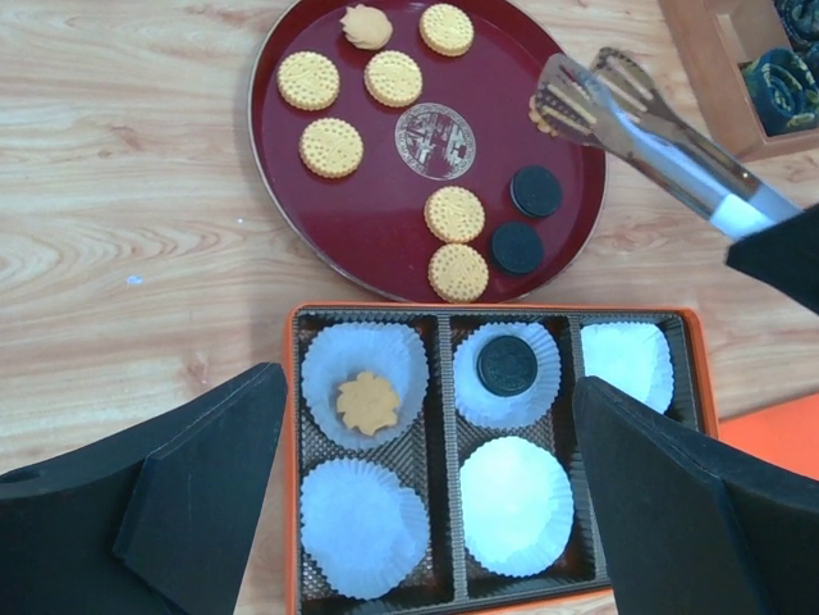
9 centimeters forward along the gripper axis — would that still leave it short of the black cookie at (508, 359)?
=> yes
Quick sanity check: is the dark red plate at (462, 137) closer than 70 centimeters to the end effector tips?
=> yes
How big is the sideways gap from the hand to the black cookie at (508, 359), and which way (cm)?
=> Estimate: 5.8 centimeters to the right.
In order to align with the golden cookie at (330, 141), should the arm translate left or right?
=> Left, I think.
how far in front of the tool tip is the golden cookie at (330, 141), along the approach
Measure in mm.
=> About 291 millimeters along the axis.
